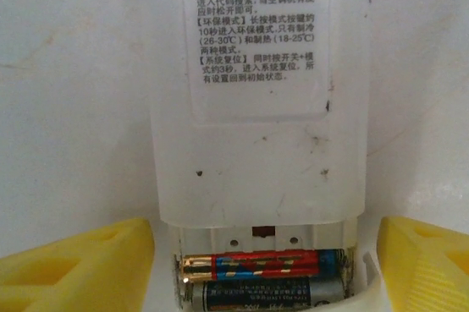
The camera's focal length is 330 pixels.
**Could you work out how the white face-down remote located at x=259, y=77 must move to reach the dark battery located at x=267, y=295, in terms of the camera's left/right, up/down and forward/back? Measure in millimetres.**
Right: 2 mm, then down: 55 mm, then forward: 10 mm.

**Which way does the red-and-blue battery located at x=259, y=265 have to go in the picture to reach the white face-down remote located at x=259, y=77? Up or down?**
Up.

